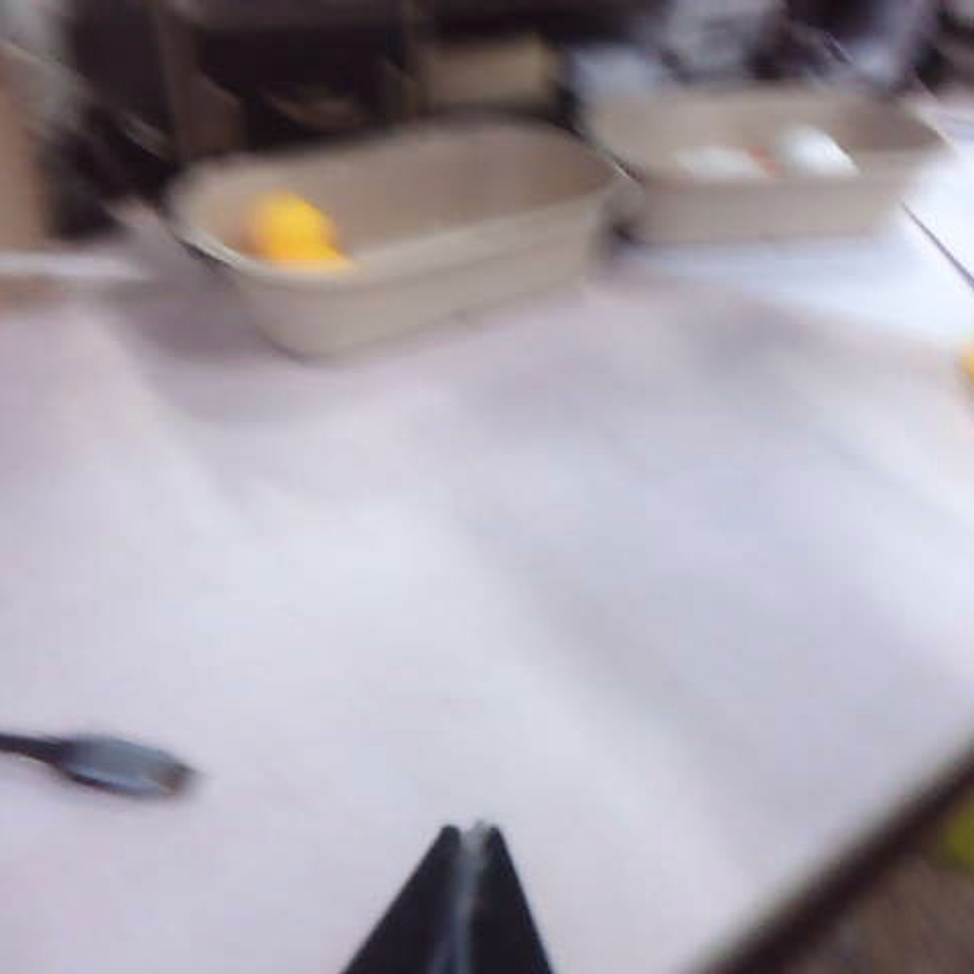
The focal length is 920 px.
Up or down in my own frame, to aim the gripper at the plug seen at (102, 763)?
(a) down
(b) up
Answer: a
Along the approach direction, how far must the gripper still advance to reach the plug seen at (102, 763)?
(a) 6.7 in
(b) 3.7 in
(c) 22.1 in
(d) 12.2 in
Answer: b
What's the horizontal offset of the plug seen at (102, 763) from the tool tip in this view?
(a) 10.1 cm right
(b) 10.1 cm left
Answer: b
